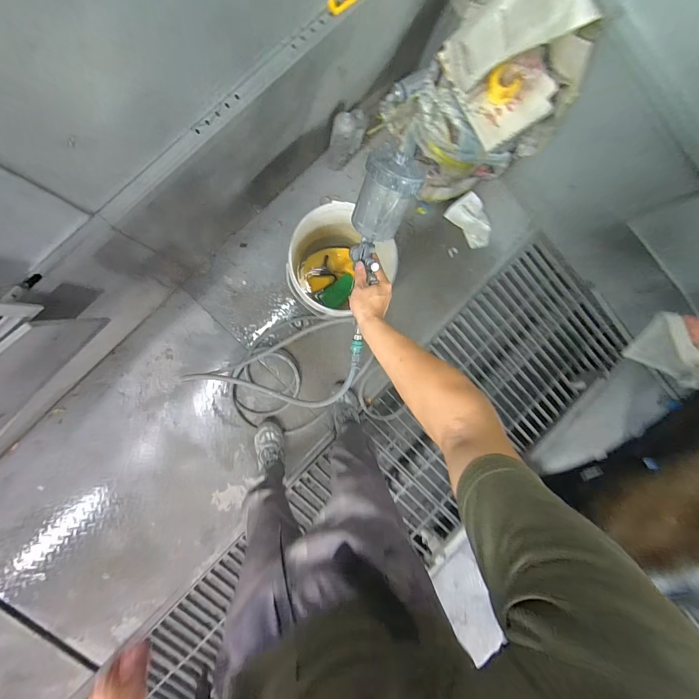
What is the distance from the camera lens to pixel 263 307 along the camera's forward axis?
46.35 inches

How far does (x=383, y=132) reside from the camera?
1167mm

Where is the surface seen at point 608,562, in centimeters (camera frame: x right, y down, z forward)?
(16.5, 13.5, 20.2)

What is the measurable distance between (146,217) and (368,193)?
47.8 cm

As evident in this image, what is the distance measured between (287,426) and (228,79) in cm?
101.6

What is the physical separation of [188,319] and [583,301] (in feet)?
5.297

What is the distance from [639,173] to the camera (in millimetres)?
947

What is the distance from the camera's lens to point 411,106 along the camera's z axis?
3.188ft

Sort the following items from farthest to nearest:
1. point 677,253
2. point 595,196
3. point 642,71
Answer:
point 595,196
point 677,253
point 642,71

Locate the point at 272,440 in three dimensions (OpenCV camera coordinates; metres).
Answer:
(-0.274, 0.328, 1.140)

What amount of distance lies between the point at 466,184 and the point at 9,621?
209.6 cm

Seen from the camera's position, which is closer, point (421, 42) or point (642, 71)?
point (642, 71)

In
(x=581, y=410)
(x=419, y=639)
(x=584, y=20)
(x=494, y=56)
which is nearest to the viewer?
(x=419, y=639)

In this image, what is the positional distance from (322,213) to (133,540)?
1.255 m

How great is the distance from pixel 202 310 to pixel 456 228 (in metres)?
1.024

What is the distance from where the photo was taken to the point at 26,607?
3.382 feet

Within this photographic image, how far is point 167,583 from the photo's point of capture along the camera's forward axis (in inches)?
44.53

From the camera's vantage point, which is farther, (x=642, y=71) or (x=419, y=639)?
(x=642, y=71)

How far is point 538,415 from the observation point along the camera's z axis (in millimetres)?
1377

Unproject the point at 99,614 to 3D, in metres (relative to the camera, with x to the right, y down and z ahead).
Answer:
(-0.847, 0.897, 1.075)

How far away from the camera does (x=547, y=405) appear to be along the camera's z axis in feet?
4.537

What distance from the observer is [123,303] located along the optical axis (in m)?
0.873

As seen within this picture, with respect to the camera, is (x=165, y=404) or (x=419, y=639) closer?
(x=419, y=639)
